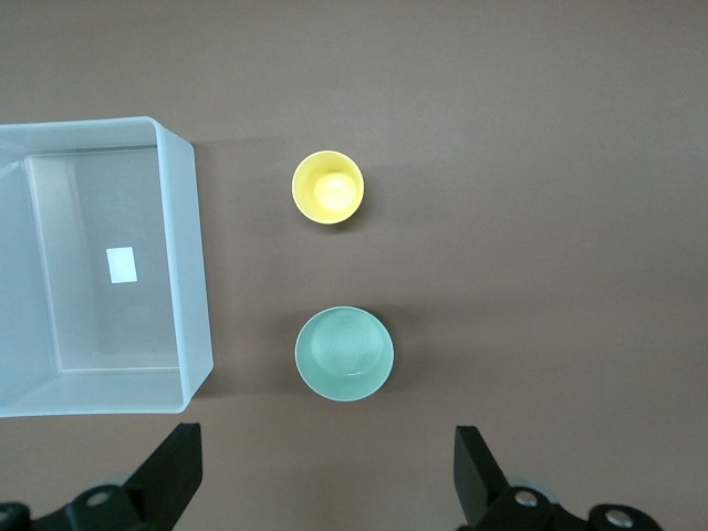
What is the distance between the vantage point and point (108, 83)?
20.83 inches

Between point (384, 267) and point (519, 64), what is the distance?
0.953 ft

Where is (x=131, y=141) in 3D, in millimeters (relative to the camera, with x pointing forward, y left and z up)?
(510, 272, 155)

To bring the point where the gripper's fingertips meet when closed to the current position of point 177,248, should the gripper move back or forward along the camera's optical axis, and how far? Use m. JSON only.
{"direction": "forward", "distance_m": 0.306}

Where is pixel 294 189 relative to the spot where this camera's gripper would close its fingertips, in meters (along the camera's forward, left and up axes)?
(0.301, 0.058, 0.150)

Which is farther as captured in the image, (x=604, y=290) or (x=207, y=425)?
(x=207, y=425)

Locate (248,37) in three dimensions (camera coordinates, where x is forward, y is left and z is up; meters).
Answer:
(0.515, 0.132, 0.282)

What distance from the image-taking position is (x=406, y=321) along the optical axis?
21.88 inches

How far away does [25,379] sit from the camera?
54.1 cm

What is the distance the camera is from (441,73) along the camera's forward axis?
0.51 m

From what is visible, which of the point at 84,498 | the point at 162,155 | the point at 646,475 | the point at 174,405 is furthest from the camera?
the point at 646,475

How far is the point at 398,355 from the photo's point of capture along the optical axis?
22.16 inches

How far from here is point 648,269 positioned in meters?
0.53

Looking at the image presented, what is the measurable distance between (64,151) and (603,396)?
76.4cm

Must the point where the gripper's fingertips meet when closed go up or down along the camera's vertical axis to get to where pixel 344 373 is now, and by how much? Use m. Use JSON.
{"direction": "down", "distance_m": 0.075}

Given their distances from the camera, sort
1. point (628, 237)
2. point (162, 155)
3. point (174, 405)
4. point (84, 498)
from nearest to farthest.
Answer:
point (84, 498), point (162, 155), point (174, 405), point (628, 237)

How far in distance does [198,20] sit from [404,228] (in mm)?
355

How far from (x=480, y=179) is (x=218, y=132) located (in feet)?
1.08

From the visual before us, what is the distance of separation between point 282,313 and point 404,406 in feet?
0.67

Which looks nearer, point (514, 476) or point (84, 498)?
point (84, 498)

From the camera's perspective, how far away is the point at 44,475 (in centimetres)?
61.2

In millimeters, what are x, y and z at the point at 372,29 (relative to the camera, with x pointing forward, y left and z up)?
(507, -18, 287)

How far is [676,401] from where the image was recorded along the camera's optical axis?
1.820ft

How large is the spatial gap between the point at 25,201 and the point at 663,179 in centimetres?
79.9

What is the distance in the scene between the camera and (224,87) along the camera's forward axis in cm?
52.4

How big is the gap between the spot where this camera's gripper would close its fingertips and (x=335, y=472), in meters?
0.48
